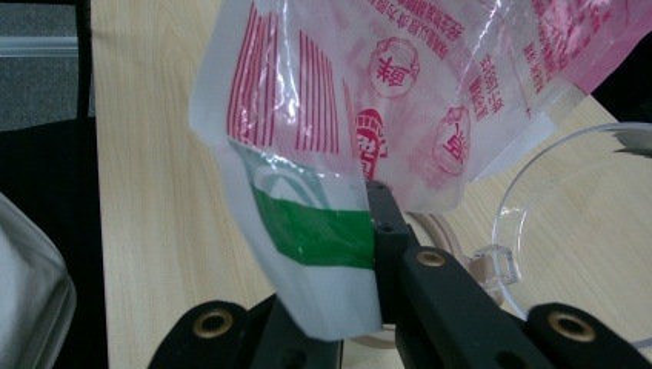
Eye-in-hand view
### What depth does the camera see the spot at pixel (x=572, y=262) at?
It's about 11.6 in away.

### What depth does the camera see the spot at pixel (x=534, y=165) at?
It's about 5.8 in away.

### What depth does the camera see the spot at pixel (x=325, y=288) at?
It's about 2.6 in away.

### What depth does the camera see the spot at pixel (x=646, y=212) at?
It's about 13.9 in away.

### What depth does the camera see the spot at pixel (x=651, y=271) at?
It's about 12.2 in away.

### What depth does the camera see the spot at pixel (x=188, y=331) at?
It's about 2.2 in away.

